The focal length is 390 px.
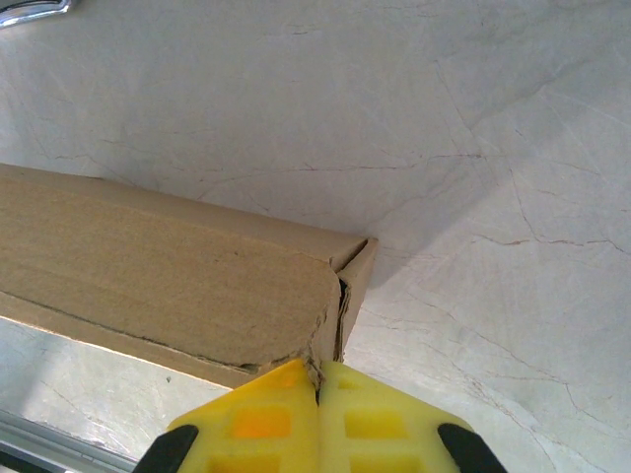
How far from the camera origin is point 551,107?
0.205 m

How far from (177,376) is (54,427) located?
13.6cm

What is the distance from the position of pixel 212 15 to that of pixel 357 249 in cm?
17.1

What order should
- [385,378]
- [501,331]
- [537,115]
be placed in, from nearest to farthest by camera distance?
[537,115], [501,331], [385,378]

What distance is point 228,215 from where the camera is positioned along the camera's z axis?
0.738 feet

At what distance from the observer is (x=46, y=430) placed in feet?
1.075

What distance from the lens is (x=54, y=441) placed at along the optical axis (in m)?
0.328

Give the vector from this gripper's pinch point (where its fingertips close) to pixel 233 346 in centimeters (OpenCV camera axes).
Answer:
(-2.2, -0.6, 1.1)

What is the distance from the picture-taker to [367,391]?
75 millimetres

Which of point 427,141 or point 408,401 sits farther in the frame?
point 427,141

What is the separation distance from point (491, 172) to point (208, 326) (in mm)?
180

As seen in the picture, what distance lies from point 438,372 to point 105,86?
0.954 feet

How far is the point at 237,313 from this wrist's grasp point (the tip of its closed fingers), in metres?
0.034

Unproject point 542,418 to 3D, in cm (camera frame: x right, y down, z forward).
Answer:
(14.0, 10.9, 23.1)

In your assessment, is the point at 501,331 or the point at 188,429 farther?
the point at 501,331

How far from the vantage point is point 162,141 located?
0.260 meters

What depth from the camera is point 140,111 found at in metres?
0.260

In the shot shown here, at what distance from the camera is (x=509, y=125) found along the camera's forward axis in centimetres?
21.1

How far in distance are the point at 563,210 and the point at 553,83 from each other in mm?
68

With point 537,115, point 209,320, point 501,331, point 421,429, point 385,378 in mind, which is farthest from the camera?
point 385,378

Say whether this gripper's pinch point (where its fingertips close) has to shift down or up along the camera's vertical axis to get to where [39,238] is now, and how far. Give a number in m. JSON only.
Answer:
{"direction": "up", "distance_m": 0.035}

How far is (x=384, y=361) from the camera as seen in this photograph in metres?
0.249

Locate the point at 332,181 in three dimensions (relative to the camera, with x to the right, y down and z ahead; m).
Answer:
(0.013, -0.034, 0.238)

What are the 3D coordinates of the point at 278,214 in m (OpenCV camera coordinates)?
(-0.021, -0.015, 0.249)

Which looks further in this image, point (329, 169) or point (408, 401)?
point (329, 169)

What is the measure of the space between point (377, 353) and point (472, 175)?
12.4cm

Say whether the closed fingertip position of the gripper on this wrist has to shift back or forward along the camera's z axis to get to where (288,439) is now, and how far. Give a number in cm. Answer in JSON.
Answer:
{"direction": "back", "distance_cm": 3.0}
